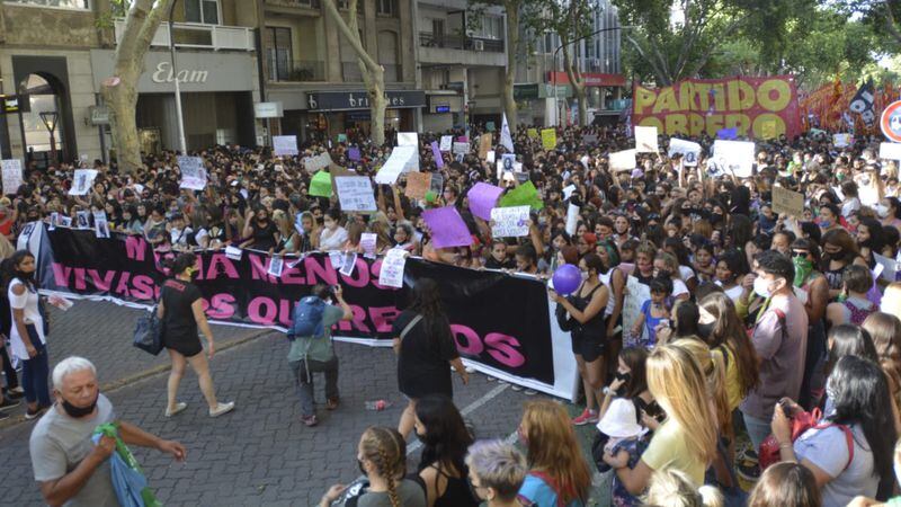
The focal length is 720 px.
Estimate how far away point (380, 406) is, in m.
6.777
